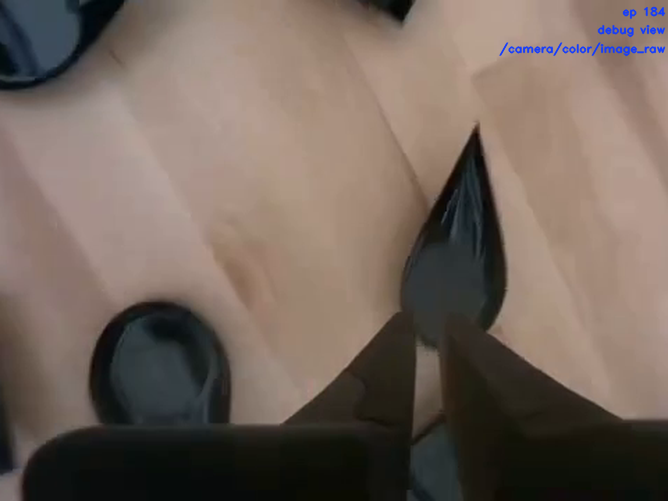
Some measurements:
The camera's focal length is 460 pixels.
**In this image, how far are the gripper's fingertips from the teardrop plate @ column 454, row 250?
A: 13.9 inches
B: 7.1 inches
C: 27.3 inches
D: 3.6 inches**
D: 3.6 inches

